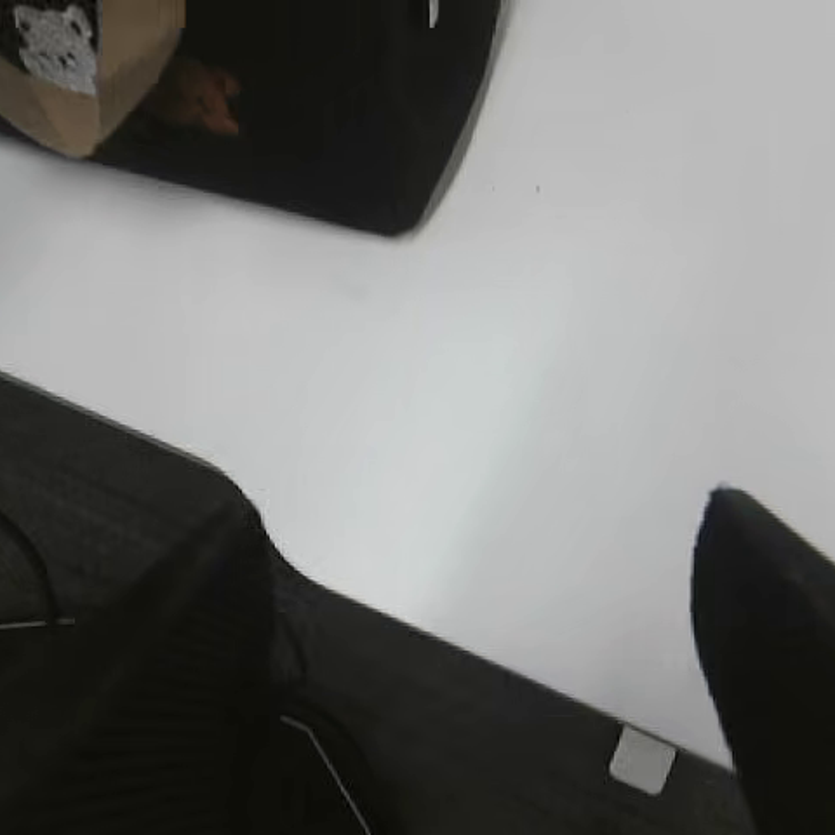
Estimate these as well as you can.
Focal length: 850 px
Required end-effector translation to the bag at pixel (354, 103), in centimeters?
left: 4.1, up: 4.0 and forward: 20.4

